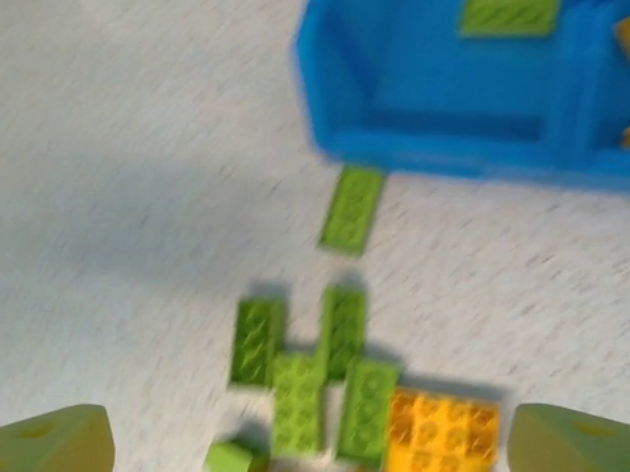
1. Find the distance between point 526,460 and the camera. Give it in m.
0.088 metres
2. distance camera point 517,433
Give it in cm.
9.2 centimetres
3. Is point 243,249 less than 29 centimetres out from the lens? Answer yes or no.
No
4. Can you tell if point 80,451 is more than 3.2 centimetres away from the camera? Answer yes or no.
Yes
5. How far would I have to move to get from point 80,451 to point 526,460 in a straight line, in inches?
2.9 inches
